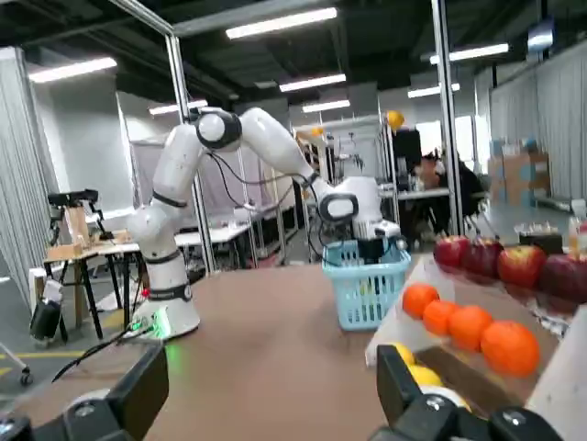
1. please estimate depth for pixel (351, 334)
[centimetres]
90.9
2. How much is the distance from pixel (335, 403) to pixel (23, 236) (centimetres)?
366.4
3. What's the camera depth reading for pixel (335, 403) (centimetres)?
65.1
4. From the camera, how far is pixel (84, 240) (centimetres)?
308.1
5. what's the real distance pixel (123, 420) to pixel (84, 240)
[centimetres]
346.8
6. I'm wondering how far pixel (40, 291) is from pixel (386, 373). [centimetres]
351.5
